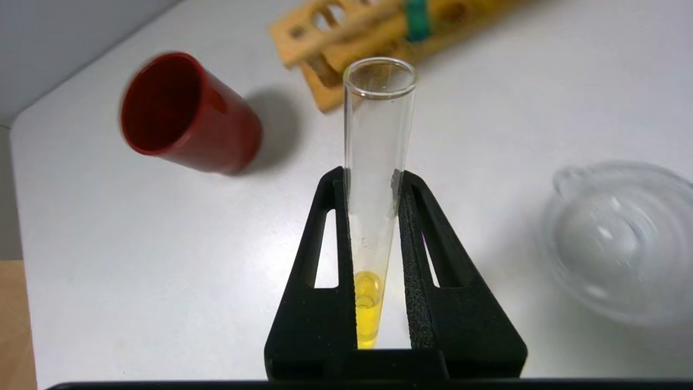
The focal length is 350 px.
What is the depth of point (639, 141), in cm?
24.2
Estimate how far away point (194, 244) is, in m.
0.336
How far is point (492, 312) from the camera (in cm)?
7.5
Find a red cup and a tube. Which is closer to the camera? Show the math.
Red cup: at (171, 130), depth ≈ 30.8 cm
Tube: at (369, 229), depth ≈ 12.7 cm
Compare the depths: 12.7 < 30.8
Closer to the camera: tube
